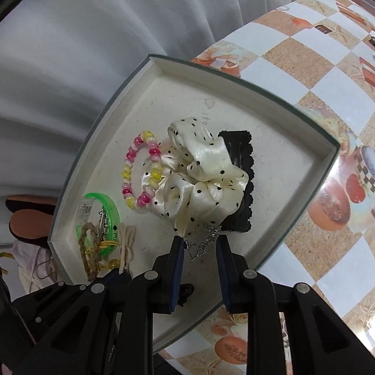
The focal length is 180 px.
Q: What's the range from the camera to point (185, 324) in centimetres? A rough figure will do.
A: Around 13 cm
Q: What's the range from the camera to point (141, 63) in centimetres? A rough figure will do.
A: Around 16 cm
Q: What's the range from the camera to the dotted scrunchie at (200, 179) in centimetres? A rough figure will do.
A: Around 10 cm
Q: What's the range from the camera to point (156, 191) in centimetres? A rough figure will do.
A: Around 14 cm
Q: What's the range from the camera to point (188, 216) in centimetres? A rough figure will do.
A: Around 10 cm
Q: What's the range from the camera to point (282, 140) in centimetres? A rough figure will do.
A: Around 13 cm
